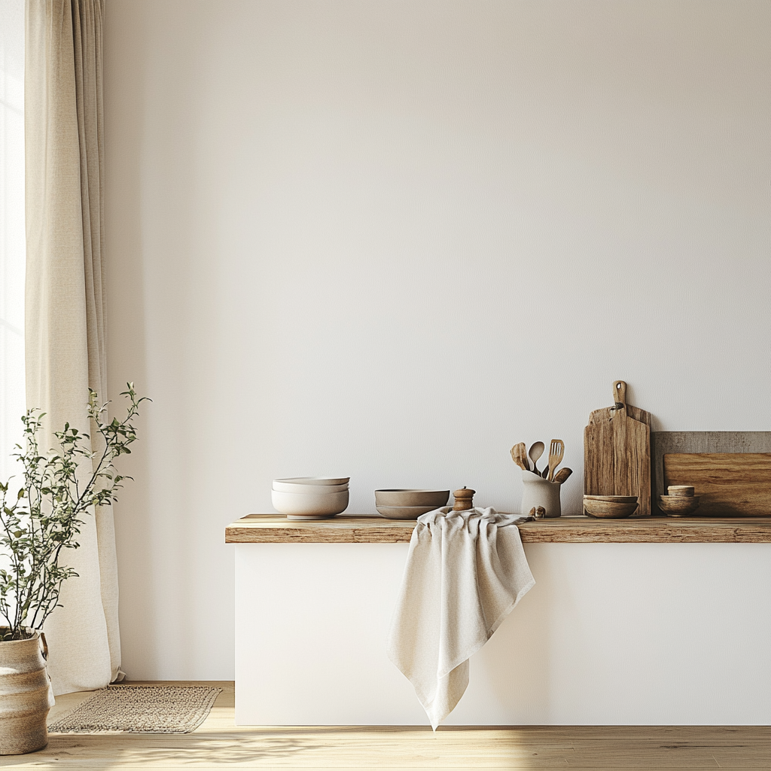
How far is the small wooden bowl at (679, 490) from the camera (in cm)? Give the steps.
Opposite edges: (667, 490), (694, 490)
True span parallel to the image plane: about 10.5 cm
Span in the image = 694 - 667 = 27 px
Focal length: about 800 px
Depth = focal length * true span / span in the image = 800 * 10.5 / 27 = 311.1 cm
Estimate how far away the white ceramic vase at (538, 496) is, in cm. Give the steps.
Opposite edges: (525, 469), (525, 514)
True span parallel to the image plane: about 17.1 cm
Span in the image = 514 - 469 = 45 px
Depth = focal length * true span / span in the image = 800 * 17.1 / 45 = 304.0 cm
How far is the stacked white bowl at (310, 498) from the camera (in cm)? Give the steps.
Opposite edges: (271, 498), (348, 498)
True span parallel to the image plane: about 28.3 cm
Span in the image = 348 - 271 = 77 px
Depth = focal length * true span / span in the image = 800 * 28.3 / 77 = 294.0 cm
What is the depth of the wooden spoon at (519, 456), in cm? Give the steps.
Opposite edges: (521, 442), (528, 470)
True span parallel to the image plane: about 11.4 cm
Span in the image = sqrt((528 - 521)^2 + (470 - 442)^2) = 29 px
Depth = focal length * true span / span in the image = 800 * 11.4 / 29 = 314.5 cm
